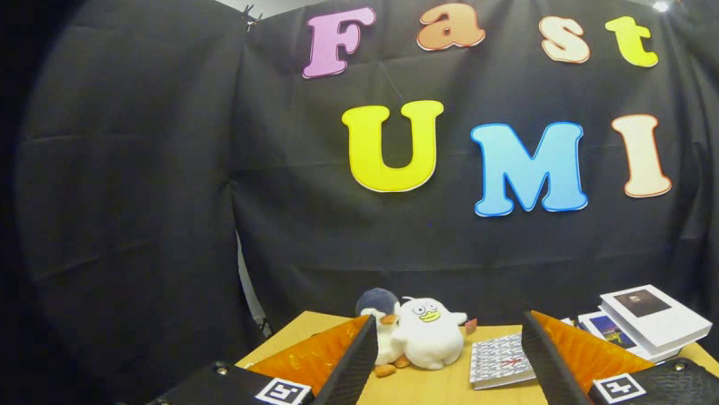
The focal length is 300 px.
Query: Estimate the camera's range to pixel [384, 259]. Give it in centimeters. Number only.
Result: 94.2
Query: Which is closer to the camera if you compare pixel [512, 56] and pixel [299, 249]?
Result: pixel [512, 56]
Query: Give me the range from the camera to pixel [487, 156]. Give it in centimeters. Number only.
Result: 81.1
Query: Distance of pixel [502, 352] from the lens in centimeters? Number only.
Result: 50.8
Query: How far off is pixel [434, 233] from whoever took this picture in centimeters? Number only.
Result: 88.1
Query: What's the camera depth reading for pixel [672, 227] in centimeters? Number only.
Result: 55.3
